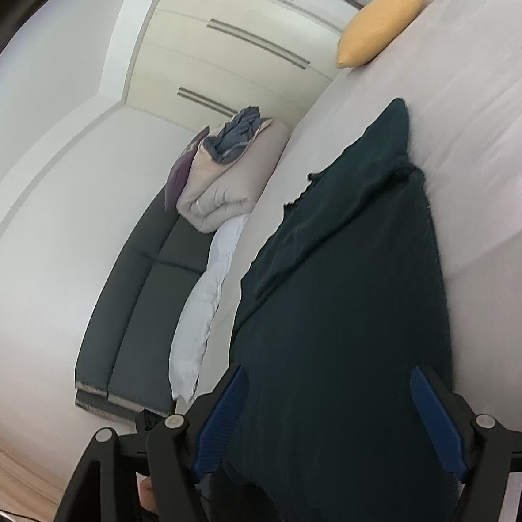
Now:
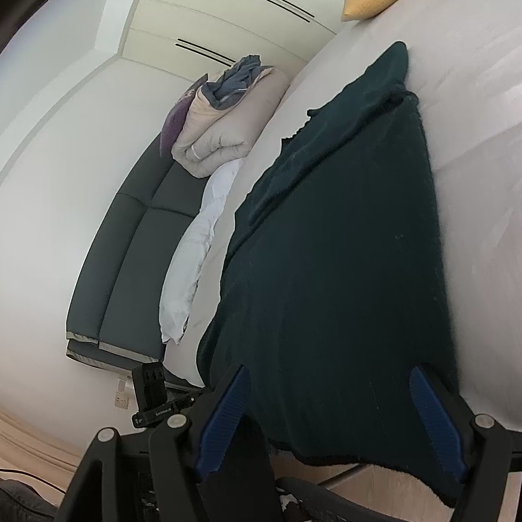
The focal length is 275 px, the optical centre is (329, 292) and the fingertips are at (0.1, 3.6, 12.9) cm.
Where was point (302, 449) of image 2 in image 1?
out of view
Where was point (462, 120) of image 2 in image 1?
[475, 211]
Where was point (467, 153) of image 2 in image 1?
[482, 260]
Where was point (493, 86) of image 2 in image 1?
[507, 163]
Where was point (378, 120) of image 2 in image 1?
[381, 200]
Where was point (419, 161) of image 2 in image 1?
[429, 267]
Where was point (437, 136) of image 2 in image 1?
[448, 232]
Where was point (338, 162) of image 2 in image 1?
[342, 249]
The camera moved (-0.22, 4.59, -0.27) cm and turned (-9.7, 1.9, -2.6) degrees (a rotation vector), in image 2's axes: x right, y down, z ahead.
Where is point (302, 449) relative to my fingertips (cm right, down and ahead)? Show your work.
Match in image 1: out of view, so can't triangulate
Estimated depth ≈ 19.8 cm
Right of the camera ≈ -2.2 cm
Down from the camera ≈ 12.8 cm
Offset = (right, down, depth) − fingertips = (-2.2, 12.8, 19.8) − (0.1, 3.6, 12.9) = (-2.3, 9.2, 6.9) cm
Is that point where the fingertips would close? no
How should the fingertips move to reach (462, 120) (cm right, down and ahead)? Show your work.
Match in image 1: (475, 211)
Lens distortion: too large to triangulate
Estimated depth ≈ 14.1 cm
Right of the camera ≈ 9.0 cm
Down from the camera ≈ -11.6 cm
Offset = (right, down, depth) − fingertips = (9.0, -11.6, 14.1) − (0.1, 3.6, 12.9) = (8.9, -15.2, 1.2) cm
Is that point where the fingertips would close? no
